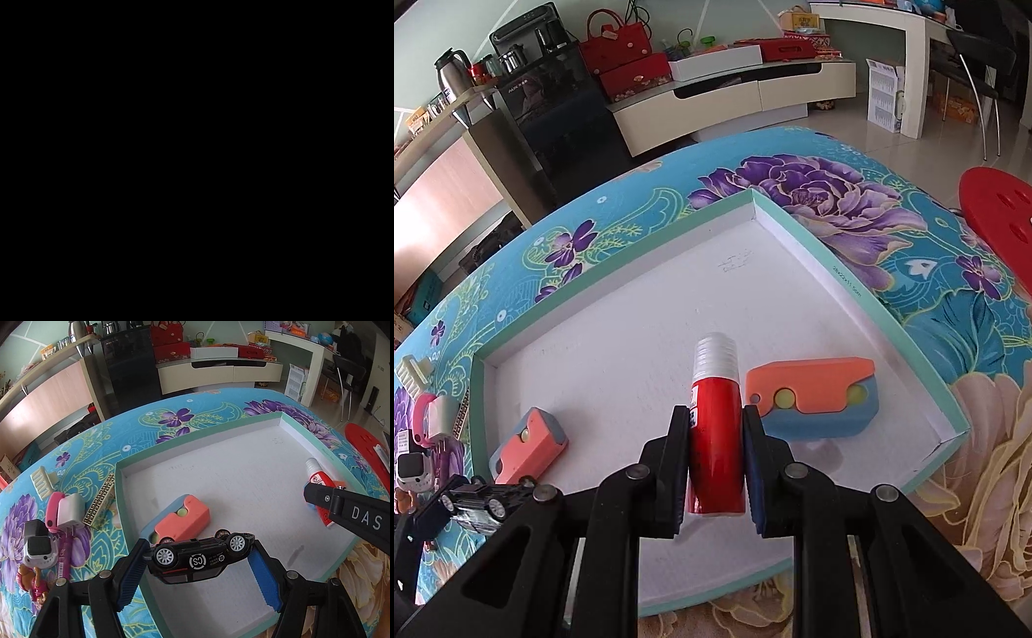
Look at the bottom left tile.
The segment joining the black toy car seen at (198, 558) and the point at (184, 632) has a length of 0.091 meters.
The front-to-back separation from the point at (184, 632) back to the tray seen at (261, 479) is 0.099 meters.
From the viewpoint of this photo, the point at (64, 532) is 0.165 meters away.
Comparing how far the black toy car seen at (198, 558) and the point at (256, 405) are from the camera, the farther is the point at (256, 405).
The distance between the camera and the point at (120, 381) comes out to 0.909 meters.
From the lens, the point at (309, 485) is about 0.125 meters away.
